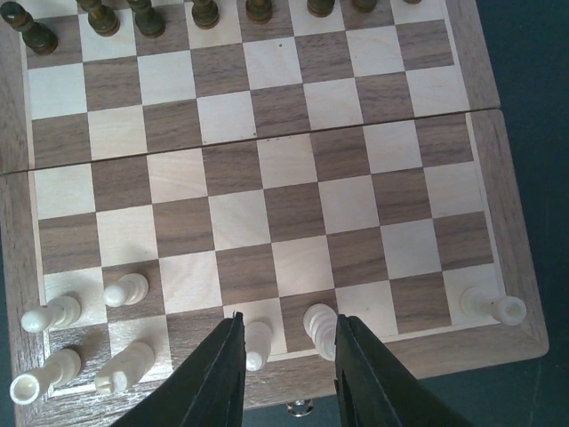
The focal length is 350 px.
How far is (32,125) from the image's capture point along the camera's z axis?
19.1 centimetres

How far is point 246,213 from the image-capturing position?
0.628 ft

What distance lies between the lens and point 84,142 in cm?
19.1

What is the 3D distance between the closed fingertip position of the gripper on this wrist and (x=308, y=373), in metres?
0.104

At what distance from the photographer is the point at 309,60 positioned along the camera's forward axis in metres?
0.202

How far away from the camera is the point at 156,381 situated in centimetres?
18.2

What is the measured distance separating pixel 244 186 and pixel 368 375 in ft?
0.463

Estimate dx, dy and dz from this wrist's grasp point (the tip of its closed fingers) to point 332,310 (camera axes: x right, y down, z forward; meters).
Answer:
(0.024, 0.017, 0.086)

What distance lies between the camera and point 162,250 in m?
0.188

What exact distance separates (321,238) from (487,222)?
0.096 metres

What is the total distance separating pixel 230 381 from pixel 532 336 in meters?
0.191

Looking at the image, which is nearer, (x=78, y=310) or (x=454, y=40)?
(x=78, y=310)

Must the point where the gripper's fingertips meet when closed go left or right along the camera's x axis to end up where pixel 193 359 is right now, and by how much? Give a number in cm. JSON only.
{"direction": "left", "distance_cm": 2.0}

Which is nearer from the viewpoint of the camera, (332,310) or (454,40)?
(332,310)

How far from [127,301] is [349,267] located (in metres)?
0.115

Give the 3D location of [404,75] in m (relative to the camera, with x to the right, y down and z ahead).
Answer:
(0.073, -0.082, 0.203)

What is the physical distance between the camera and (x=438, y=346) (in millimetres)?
189

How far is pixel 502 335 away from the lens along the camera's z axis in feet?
0.626

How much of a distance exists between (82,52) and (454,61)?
217 millimetres

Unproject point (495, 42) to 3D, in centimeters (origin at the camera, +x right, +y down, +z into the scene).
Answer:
(14.6, -11.7, 23.5)

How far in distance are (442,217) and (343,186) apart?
2.31 inches

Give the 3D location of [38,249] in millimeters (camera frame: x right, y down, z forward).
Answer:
(-130, 19, 185)

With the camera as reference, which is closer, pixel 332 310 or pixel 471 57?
pixel 332 310

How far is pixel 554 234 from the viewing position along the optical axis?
0.732 ft

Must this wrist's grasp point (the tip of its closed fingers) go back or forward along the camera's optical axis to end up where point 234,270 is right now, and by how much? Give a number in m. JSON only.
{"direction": "forward", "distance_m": 0.093}
